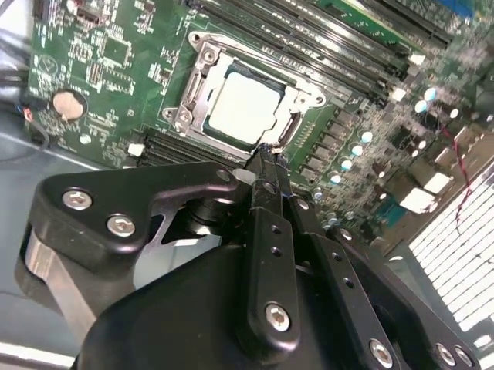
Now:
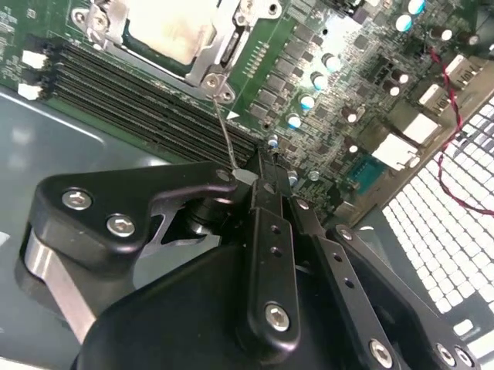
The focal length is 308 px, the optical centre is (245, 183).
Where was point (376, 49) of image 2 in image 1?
[398, 122]
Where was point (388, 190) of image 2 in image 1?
[413, 228]
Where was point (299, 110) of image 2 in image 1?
[339, 169]
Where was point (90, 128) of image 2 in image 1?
hidden
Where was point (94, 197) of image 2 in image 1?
on the gripper
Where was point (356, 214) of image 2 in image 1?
[386, 246]
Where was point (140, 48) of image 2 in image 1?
[215, 133]
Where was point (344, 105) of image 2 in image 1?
[374, 163]
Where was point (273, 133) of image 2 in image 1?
[317, 186]
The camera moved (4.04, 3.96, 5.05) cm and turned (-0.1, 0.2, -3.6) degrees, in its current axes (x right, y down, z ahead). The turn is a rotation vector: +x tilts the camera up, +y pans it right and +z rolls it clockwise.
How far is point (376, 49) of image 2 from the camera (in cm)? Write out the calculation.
Match in image 1: (398, 122)
Lens distortion: small
Without the rotation = (398, 122) rotated by (0.1, -0.2, 3.6) degrees = (400, 131)
Shift in y = 131 - 49 = 82 px
Pixels from centre = 131 - 183 = -52 px
Depth = (focal length * move down - pixels from centre * move ahead) / shift = (308 * 3.96 - (-52) * 5.05) / 82 = (1219.68 - (-262.6)) / 82 = 1482.28 / 82 = 18.1 cm
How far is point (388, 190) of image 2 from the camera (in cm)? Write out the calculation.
Match in image 1: (413, 228)
Lens distortion: small
Without the rotation = (413, 228) rotated by (0.1, -0.2, 3.6) degrees = (408, 238)
Shift in y = 238 - 190 = 48 px
Pixels from centre = 238 - 183 = 55 px
Depth = (focal length * move down - pixels from centre * move ahead) / shift = (308 * 3.96 - 55 * 5.05) / 48 = (1219.68 - 277.75) / 48 = 941.93 / 48 = 19.6 cm
